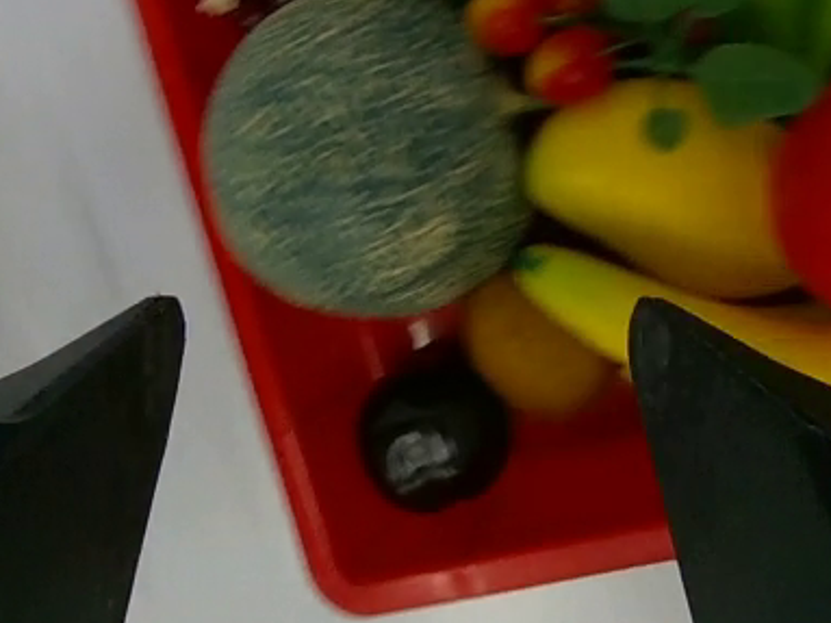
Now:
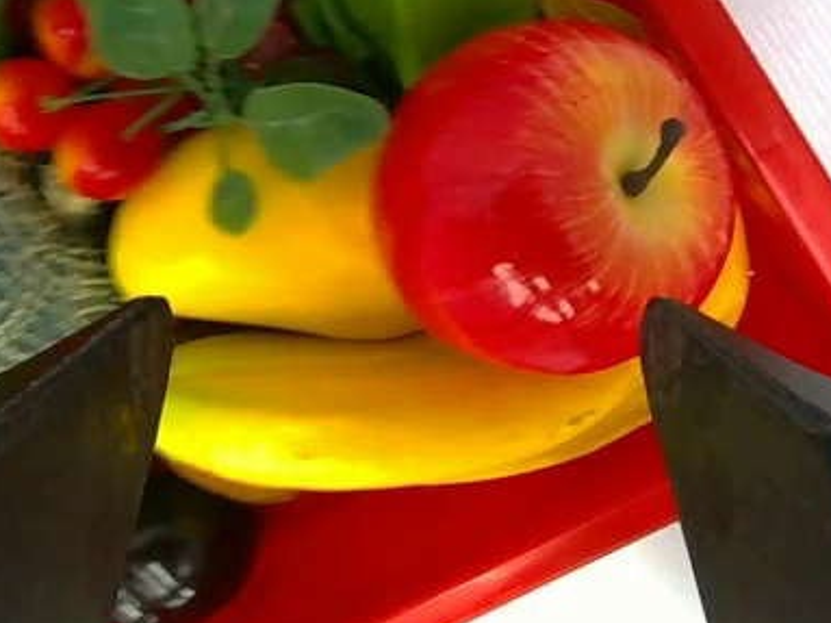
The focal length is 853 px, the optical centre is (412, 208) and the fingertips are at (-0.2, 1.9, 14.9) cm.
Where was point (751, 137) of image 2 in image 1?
out of view
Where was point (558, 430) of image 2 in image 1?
out of view
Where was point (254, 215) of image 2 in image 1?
[674, 146]
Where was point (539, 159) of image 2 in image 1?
out of view
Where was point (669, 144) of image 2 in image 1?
out of view
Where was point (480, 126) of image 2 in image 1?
out of view
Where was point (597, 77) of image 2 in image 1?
out of view
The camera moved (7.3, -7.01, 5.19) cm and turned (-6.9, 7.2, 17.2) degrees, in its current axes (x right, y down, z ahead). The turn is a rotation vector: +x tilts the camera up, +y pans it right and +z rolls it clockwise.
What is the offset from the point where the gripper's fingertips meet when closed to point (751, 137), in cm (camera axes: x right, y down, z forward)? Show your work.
Same point in image 1: out of view, so can't triangulate
Depth ≈ 19.6 cm
Right of the camera = (x - centre x) × depth / focal length = (751 - 412) × 19.6 / 853 = 7.8 cm
Down from the camera = (y - centre y) × depth / focal length = (137 - 208) × 19.6 / 853 = -1.6 cm
From the fingertips = (right, down, depth) - fingertips = (7.8, -1.6, 19.6) - (-0.2, 1.9, 14.9) = (8.0, -3.5, 4.7) cm
Would the fingertips close on that exact spot? no
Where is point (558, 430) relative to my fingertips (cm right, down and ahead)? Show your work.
Same point in image 1: out of view, so can't triangulate
Depth ≈ 21.6 cm
Right of the camera = (x - centre x) × depth / focal length = (558 - 412) × 21.6 / 853 = 3.7 cm
Down from the camera = (y - centre y) × depth / focal length = (430 - 208) × 21.6 / 853 = 5.6 cm
From the fingertips = (right, down, depth) - fingertips = (3.7, 5.6, 21.6) - (-0.2, 1.9, 14.9) = (3.9, 3.7, 6.7) cm
Would the fingertips close on that exact spot? no
